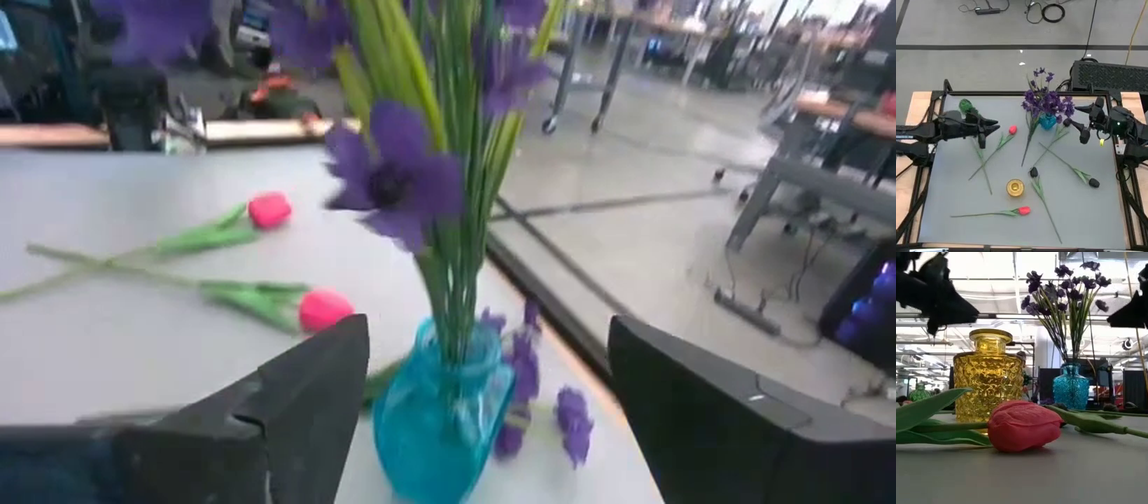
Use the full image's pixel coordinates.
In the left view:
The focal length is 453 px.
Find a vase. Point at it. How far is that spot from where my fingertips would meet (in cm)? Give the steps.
Where the fingertips would meet: at (493, 330), depth ≈ 10.9 cm
Vase: at (437, 407), depth ≈ 23.0 cm
Ahead = object depth − fingertip depth = 23.0 − 10.9 = 12.1 cm
Right of the fingertips ≈ -1.7 cm
Down from the fingertips ≈ 6.0 cm
Distance = √(ahead² + right² + down²) = √(12.1² + (-1.7)² + 6.0²) = 13.6 cm
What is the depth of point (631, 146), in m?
3.914
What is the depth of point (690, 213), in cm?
290.5
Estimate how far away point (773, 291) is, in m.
2.235
